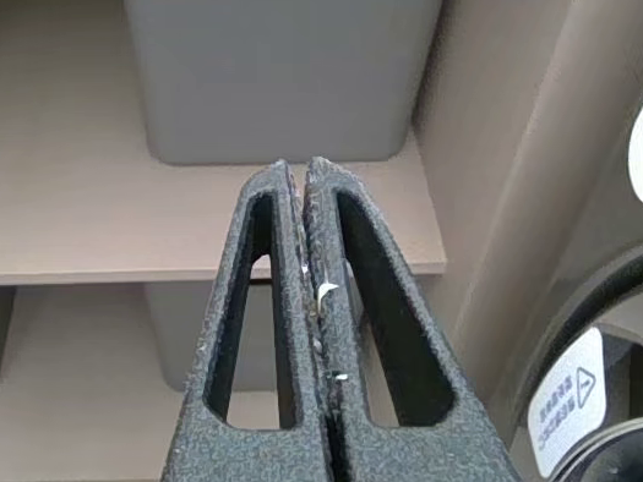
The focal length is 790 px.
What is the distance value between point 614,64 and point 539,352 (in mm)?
168

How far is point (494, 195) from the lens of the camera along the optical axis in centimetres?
53.9

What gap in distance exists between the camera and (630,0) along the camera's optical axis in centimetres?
40.5

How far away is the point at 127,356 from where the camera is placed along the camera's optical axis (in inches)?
40.38

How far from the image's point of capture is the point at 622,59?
43.2cm

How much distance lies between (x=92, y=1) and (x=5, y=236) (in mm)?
340

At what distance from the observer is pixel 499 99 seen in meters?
0.52

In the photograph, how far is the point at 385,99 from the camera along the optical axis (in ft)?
2.15

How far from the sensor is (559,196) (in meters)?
0.52

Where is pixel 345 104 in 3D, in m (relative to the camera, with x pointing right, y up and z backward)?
(0.017, 0.113, -0.657)

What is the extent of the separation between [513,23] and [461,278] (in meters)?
0.21

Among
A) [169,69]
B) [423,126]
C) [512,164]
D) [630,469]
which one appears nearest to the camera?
[630,469]

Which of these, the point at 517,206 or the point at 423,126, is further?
the point at 423,126

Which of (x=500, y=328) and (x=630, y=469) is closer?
(x=630, y=469)

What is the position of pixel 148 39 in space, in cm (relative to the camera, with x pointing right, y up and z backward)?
(-13.2, 15.2, -58.0)

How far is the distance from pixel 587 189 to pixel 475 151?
91mm

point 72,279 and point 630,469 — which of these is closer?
point 630,469

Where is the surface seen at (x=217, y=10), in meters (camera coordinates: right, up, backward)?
(-0.077, 0.168, -0.564)

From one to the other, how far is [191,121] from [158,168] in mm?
66

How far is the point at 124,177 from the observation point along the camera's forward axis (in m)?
0.68

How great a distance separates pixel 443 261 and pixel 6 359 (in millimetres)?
634

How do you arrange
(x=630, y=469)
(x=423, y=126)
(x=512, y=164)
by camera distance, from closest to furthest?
1. (x=630, y=469)
2. (x=512, y=164)
3. (x=423, y=126)

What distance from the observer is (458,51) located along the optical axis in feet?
1.94
